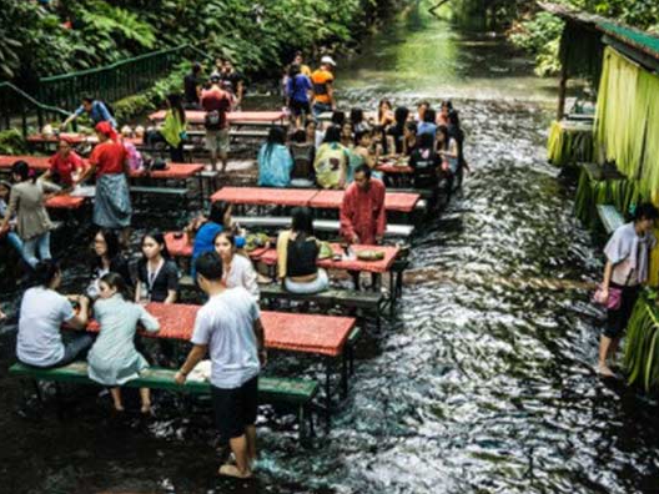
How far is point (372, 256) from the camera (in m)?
9.25
